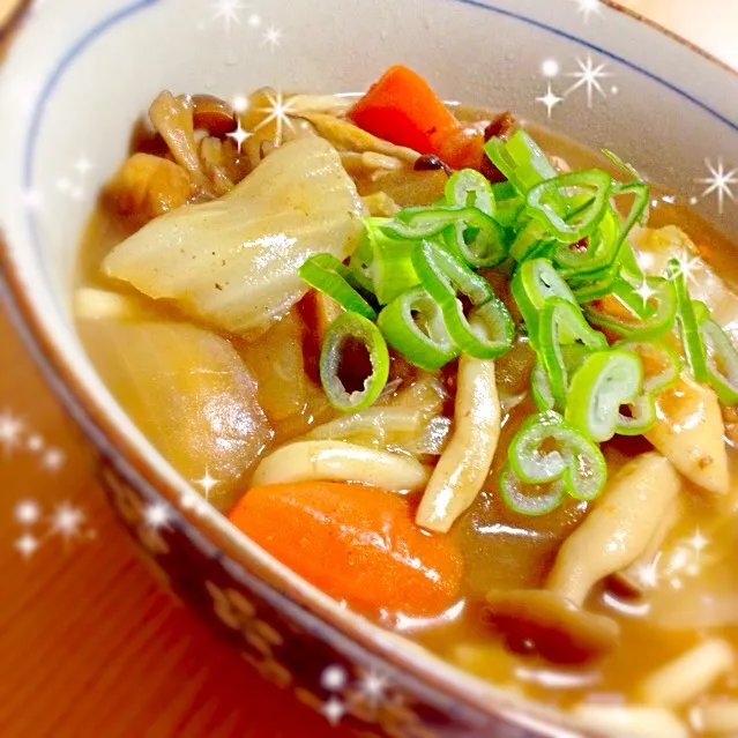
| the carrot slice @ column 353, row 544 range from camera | 20.9 cm |
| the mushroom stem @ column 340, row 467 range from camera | 21.6 cm |
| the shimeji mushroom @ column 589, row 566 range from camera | 21.7 cm |
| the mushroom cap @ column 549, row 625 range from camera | 20.1 cm |
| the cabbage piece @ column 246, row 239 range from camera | 22.7 cm |
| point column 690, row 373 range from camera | 24.7 cm |
